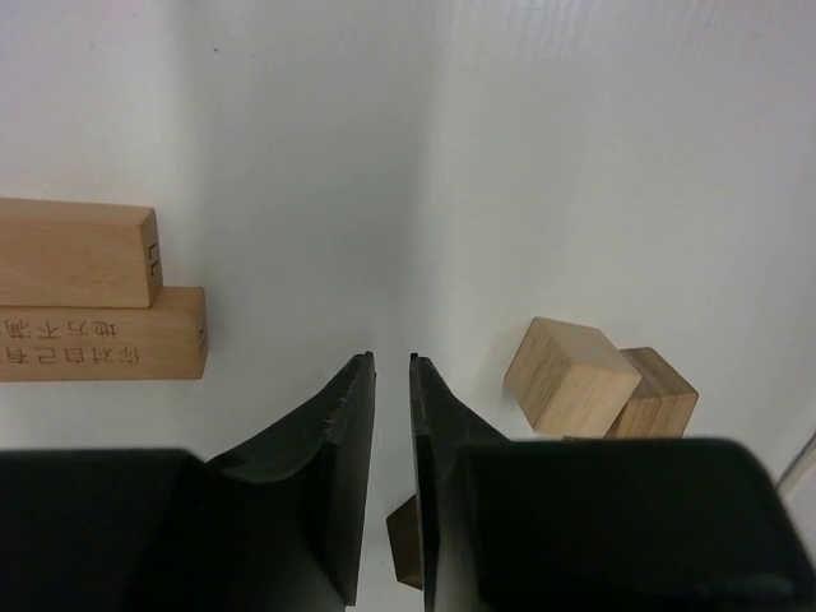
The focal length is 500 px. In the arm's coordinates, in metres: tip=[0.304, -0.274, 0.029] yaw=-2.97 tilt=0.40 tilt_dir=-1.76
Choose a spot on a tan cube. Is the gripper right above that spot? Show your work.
Tan cube: pixel (570, 381)
Going straight down, the gripper lands at: (381, 326)
Error right in the picture ≈ 0.058 m
Error up in the picture ≈ -0.011 m
Picture right, in the arm's axes = (cos(yaw), sin(yaw)) = (cos(-2.97), sin(-2.97)) = (-0.985, -0.171)
Picture up, in the arm's axes = (-sin(yaw), cos(yaw)) = (0.171, -0.985)
Move = error right × picture right + error up × picture up = 0.058 × (-0.985, -0.171) + (-0.011) × (0.171, -0.985) = (-0.059, 0.001) m
New position = tip + move = (0.304, -0.274) + (-0.059, 0.001) = (0.245, -0.273) m
Length of the move = √((-0.059)² + 0.001²) = 0.059 m
Lined up (within 0.02 m)? 0.059 ≥ 0.02, so no
